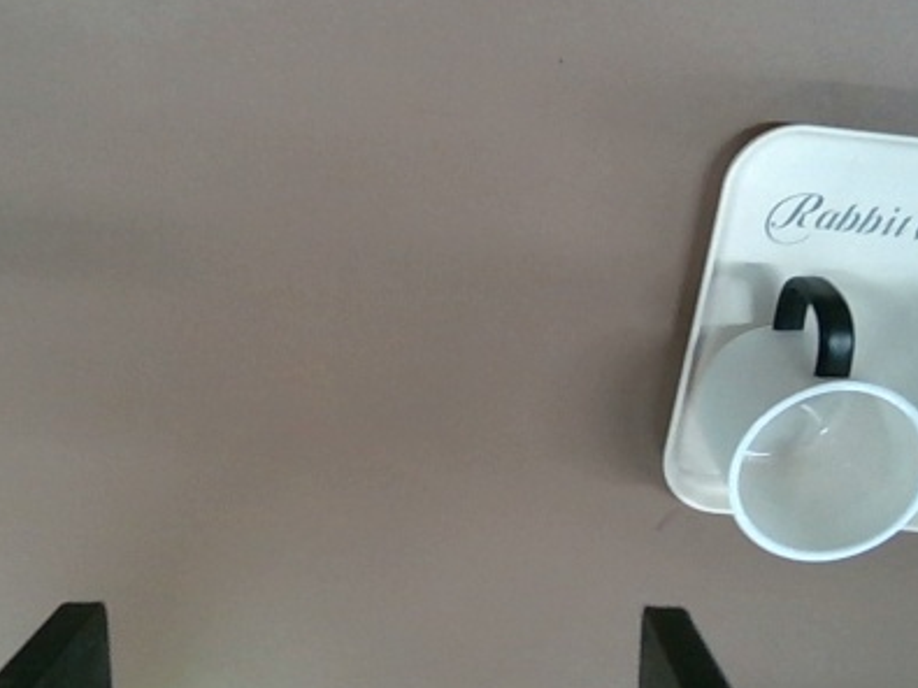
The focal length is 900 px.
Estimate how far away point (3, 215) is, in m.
0.468
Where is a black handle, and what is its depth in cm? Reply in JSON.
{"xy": [807, 294], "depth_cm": 42.2}
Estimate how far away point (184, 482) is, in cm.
52.5
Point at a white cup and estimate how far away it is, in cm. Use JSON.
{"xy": [823, 454], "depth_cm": 49.0}
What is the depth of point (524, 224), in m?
0.466
